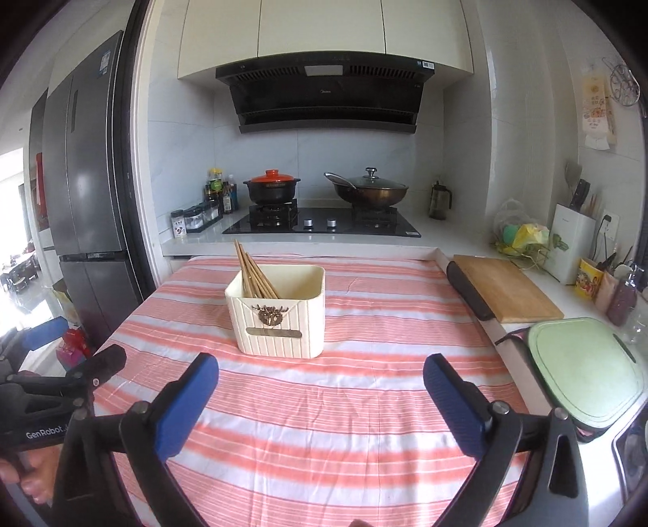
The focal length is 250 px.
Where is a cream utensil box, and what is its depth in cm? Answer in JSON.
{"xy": [286, 326], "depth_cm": 39.5}
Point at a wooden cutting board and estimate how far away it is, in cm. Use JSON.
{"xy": [509, 293], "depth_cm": 45.6}
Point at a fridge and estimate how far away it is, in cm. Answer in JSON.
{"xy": [118, 284], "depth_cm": 88.7}
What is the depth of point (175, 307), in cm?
55.5
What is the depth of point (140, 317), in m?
0.51
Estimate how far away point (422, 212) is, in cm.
126.5
